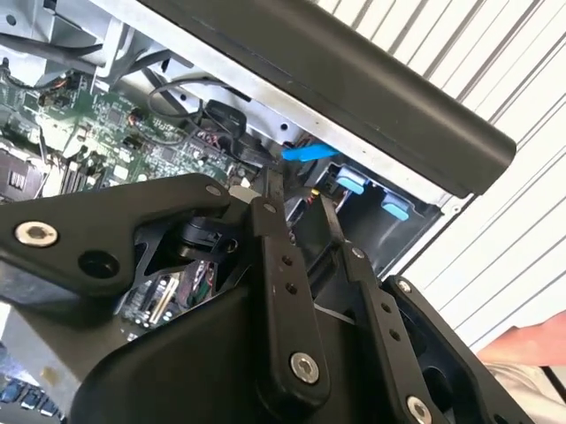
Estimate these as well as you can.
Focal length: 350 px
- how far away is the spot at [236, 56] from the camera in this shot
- About 16.1 cm.
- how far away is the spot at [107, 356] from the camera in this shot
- About 6.0 cm.
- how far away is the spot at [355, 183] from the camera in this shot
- About 19.7 cm.
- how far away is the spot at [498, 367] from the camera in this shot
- About 70.0 cm.
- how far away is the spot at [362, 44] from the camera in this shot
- About 16.1 cm.
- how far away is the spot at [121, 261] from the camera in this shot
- About 7.1 cm.
